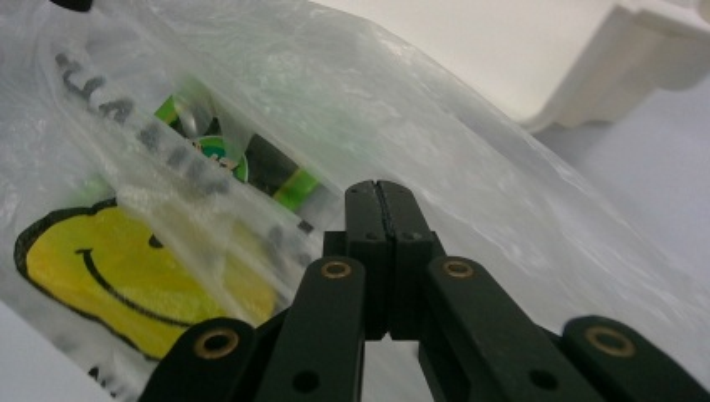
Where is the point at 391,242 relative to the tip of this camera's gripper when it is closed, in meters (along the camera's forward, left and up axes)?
(-0.032, 0.001, -0.003)

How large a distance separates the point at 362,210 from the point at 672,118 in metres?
0.180

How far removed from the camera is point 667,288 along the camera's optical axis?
5.81 inches

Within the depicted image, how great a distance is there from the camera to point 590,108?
0.527 feet

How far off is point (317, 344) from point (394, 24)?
22.0cm

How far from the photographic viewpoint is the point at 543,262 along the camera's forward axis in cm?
15.0

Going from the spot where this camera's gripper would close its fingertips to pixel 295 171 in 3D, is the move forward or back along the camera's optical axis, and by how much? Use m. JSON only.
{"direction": "forward", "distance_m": 0.059}

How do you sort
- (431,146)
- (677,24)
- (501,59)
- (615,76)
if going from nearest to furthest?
(677,24)
(615,76)
(431,146)
(501,59)

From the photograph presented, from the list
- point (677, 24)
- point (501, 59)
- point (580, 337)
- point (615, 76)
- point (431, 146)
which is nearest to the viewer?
point (580, 337)

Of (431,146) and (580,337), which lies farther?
(431,146)

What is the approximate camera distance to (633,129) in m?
0.176

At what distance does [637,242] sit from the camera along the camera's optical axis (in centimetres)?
15.9

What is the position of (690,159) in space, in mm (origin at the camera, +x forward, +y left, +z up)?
(166, -155, 19)

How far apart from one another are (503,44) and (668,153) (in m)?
0.099

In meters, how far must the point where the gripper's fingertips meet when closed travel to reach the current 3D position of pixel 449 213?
0.056

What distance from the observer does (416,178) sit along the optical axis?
0.540ft

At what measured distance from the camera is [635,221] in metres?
0.161

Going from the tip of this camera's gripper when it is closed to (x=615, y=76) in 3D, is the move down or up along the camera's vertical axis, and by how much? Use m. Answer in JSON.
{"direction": "up", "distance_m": 0.052}

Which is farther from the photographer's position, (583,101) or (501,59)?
(501,59)

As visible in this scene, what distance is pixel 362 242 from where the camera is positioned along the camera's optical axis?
0.078 m

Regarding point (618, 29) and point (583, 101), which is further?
point (583, 101)

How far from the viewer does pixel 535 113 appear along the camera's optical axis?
0.188 m

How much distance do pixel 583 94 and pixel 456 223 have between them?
0.243 ft

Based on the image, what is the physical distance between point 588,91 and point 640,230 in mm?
67

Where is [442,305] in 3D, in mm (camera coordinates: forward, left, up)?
(64, -16, -19)

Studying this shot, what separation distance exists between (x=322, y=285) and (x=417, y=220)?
2.9 cm

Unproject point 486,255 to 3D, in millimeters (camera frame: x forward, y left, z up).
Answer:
(151, -55, -23)
